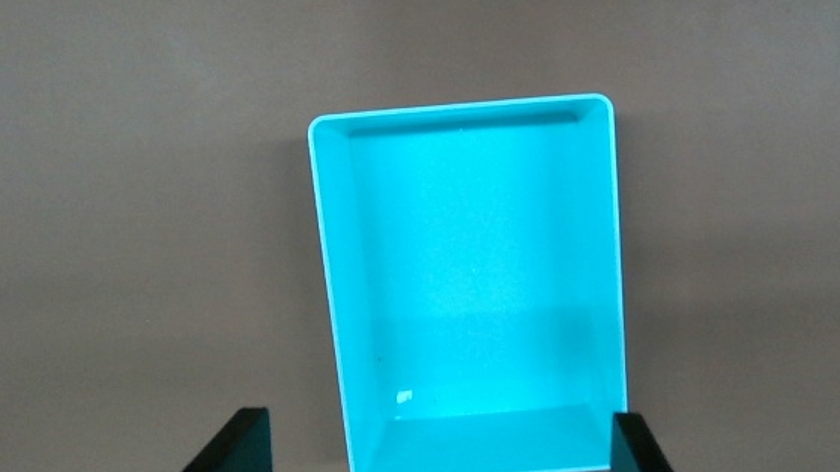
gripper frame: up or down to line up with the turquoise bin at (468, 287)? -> down
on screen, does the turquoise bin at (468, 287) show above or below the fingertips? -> above
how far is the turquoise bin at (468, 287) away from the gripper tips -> ~41.0 cm
